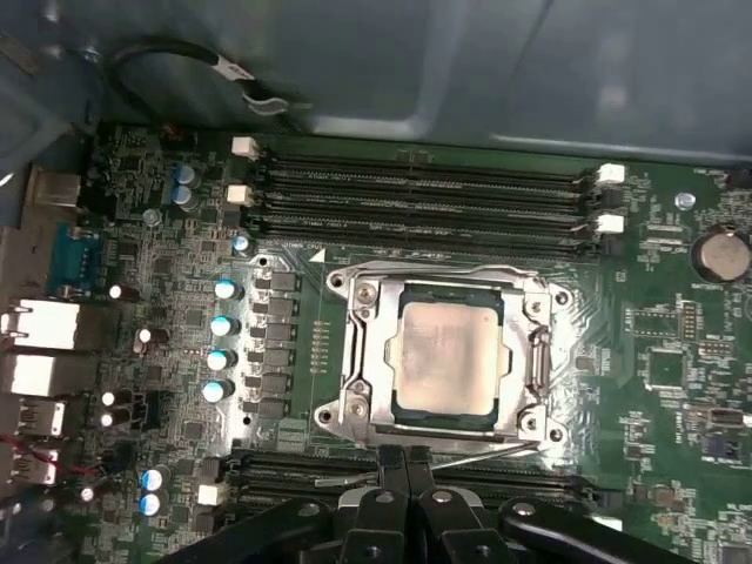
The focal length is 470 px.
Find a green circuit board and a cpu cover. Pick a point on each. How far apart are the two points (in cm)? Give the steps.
Green circuit board: at (705, 389), depth ≈ 19.1 cm
Cpu cover: at (382, 335), depth ≈ 18.7 cm
Offset across the image ≈ 13.6 cm
Depth offset = 19.1 − 18.7 = 0.4 cm
Straight-line distance = √(offset across the image² + depth offset²) = √(13.6² + 0.4²) = 13.6 cm
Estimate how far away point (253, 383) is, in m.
0.19
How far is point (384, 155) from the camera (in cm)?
20.1
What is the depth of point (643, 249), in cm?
19.7
